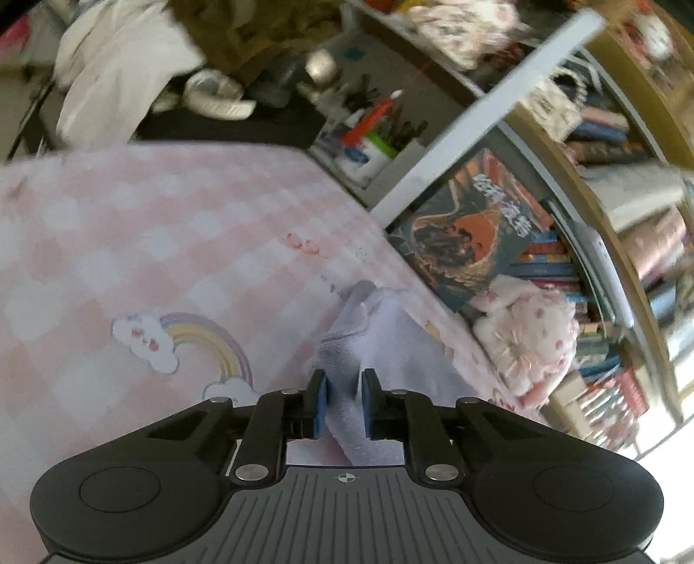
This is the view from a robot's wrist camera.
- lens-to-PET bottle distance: PET bottle not found
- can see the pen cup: true
